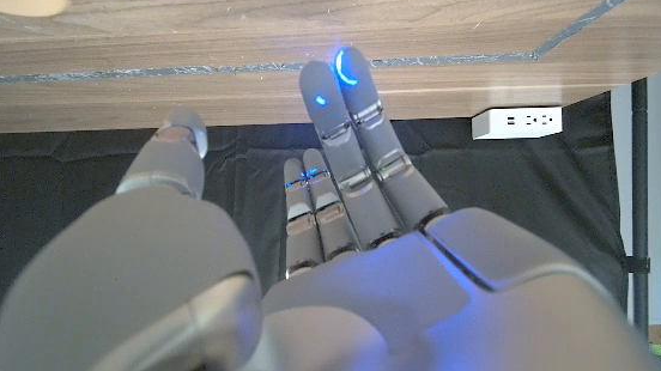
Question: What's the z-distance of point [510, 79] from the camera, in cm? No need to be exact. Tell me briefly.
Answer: Maybe 38 centimeters.

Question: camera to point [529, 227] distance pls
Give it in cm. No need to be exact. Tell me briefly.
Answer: It's about 55 centimeters away.

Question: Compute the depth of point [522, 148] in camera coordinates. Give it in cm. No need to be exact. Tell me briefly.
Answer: Estimated at 56 centimeters.

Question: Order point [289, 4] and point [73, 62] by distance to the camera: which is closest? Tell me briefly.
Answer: Point [289, 4], it seems.

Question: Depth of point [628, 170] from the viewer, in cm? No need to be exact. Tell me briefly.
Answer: It's roughly 48 centimeters from the lens.

